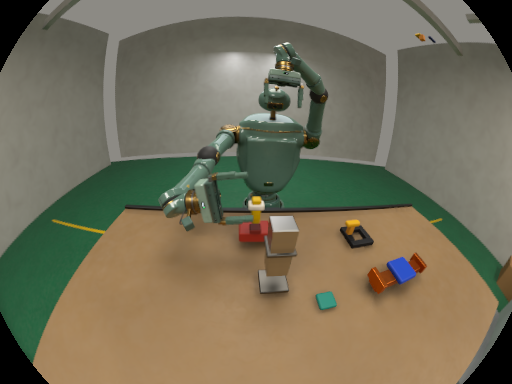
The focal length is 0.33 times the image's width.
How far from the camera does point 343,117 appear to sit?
14.840ft

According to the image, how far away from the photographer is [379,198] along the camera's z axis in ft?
8.560

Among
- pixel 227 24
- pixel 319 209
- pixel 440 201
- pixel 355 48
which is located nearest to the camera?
pixel 319 209

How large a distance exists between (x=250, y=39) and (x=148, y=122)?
385.1 cm

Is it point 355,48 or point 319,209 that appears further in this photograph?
point 355,48

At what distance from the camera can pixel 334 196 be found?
8.547 ft

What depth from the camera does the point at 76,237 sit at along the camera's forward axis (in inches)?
49.11

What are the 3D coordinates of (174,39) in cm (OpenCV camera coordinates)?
(-235.4, -440.4, 309.6)

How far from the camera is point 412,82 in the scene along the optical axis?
2669 mm

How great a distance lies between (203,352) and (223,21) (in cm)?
588.8

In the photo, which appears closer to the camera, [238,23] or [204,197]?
[204,197]

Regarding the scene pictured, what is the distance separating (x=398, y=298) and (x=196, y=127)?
16.842 ft

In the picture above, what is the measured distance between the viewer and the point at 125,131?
13.729ft

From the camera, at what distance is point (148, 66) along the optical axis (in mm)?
3370

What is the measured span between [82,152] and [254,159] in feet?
15.648

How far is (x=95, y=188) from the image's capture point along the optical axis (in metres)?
2.447

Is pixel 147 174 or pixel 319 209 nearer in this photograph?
pixel 319 209

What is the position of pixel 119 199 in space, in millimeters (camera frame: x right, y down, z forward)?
(-2241, 123, 2167)

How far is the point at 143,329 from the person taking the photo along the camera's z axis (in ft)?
0.786

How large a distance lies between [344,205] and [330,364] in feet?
8.089

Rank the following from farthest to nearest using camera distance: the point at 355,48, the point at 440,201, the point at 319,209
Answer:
the point at 355,48 → the point at 440,201 → the point at 319,209

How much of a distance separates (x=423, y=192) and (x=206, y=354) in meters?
5.364

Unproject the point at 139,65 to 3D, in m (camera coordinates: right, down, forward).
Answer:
(-3.548, -3.853, 3.288)
